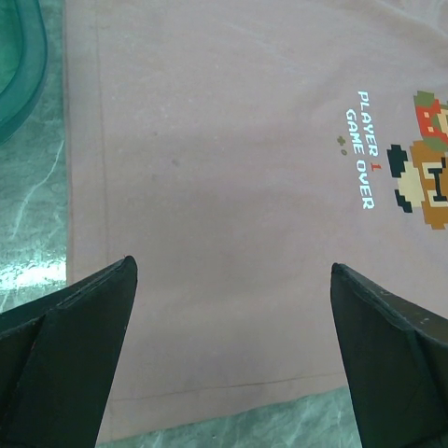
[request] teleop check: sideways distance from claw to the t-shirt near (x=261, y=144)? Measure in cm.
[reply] 1.8 right
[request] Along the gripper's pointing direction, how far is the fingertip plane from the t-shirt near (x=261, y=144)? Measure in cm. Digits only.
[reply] 21.7
